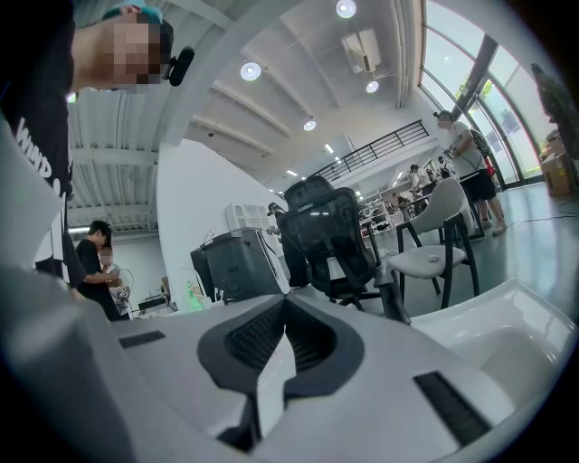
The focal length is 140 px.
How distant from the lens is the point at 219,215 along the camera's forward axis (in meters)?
2.454

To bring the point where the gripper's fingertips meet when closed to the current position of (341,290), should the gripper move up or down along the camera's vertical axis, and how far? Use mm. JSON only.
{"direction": "down", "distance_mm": 361}

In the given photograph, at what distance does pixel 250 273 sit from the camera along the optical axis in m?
1.109

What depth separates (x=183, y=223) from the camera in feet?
3.882

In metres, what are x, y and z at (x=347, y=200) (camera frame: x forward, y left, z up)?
(0.694, -0.316, 0.157)

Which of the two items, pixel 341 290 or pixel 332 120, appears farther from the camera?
pixel 332 120

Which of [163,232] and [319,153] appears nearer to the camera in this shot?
[163,232]

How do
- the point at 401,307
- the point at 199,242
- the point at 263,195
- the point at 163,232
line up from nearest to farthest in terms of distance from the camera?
1. the point at 401,307
2. the point at 163,232
3. the point at 199,242
4. the point at 263,195

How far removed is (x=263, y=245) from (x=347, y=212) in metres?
0.915

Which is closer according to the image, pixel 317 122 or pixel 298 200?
pixel 298 200

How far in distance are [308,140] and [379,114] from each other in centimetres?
341.1

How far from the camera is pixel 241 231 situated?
1201 mm

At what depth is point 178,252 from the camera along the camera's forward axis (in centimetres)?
105.0

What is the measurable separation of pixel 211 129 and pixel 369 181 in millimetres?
6865

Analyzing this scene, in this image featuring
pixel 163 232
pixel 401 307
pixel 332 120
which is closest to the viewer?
pixel 401 307

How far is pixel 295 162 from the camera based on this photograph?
6.730 meters

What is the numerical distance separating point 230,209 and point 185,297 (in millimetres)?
1881

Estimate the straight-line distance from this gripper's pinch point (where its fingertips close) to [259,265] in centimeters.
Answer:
117.7

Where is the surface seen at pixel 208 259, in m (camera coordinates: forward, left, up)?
(1.222, 0.795, -0.293)

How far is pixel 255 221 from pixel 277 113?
5074 mm

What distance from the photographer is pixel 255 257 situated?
4.003ft

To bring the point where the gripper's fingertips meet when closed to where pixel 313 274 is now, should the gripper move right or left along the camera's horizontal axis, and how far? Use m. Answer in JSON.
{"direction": "right", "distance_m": 0.187}

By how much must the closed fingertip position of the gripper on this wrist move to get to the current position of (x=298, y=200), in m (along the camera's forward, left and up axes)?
(0.660, -0.063, 0.219)

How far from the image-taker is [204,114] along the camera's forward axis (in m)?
3.686

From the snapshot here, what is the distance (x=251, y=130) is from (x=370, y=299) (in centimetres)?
693.1

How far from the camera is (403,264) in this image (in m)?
0.598

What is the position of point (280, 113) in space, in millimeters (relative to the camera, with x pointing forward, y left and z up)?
(4766, 387, 4918)
